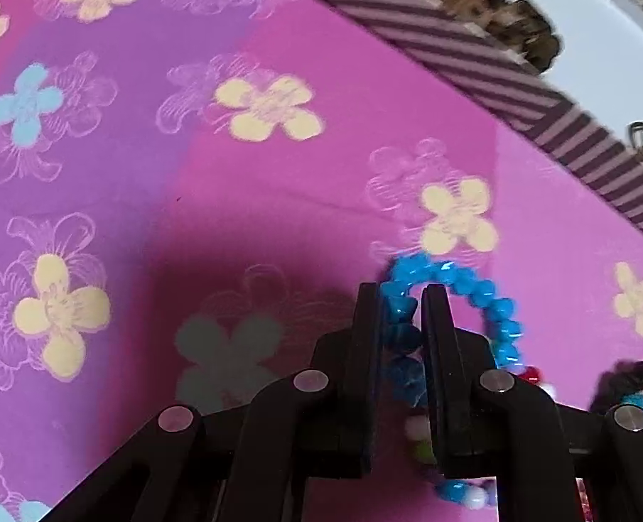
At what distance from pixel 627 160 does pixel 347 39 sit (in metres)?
0.148

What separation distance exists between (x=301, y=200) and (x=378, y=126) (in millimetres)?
50

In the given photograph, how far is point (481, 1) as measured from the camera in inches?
6.05

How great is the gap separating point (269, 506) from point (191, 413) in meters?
0.027

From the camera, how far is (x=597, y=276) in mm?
179

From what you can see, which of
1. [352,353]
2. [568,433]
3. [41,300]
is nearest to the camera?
[568,433]

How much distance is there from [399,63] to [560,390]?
0.551 ft

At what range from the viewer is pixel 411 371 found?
14.0cm

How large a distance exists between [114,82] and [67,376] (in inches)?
4.62

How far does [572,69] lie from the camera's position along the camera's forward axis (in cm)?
21.9

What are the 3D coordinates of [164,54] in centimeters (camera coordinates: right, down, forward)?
(-7.3, -8.7, 16.9)

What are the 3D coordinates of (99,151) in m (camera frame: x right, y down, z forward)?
(-0.088, -0.038, 0.152)

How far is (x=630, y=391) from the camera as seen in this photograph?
0.496ft

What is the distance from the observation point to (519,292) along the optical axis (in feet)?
0.553

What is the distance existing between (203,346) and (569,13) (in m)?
0.314

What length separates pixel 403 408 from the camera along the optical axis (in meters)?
0.147

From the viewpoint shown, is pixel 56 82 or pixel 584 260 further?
pixel 584 260

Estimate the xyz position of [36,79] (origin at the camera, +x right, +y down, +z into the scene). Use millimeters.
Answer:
(-132, -72, 153)

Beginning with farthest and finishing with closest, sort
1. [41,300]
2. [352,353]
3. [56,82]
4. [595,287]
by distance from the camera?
[595,287] > [56,82] > [41,300] > [352,353]

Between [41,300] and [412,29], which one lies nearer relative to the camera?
[41,300]

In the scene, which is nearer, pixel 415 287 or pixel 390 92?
pixel 415 287

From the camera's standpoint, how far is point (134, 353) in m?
0.135

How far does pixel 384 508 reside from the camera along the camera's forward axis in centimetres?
13.4
